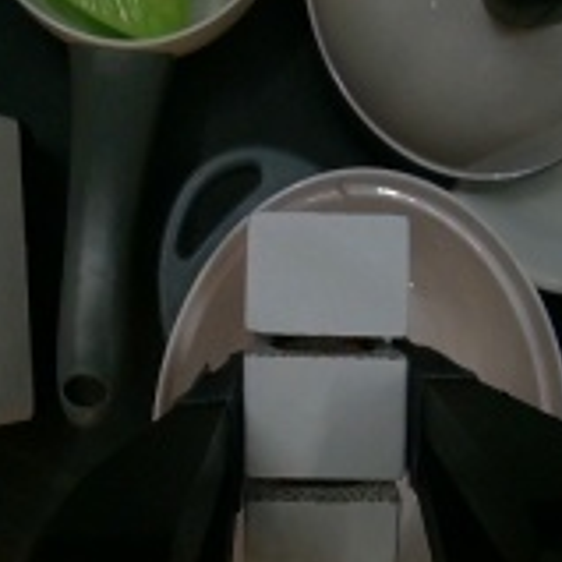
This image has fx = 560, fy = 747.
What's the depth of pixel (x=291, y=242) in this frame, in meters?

Depth: 0.116 meters.

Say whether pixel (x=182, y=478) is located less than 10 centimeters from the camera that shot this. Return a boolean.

true

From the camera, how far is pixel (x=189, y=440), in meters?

Around 0.097 meters.

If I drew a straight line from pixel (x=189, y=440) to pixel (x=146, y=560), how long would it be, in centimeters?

Somewhere around 2.7 centimeters.

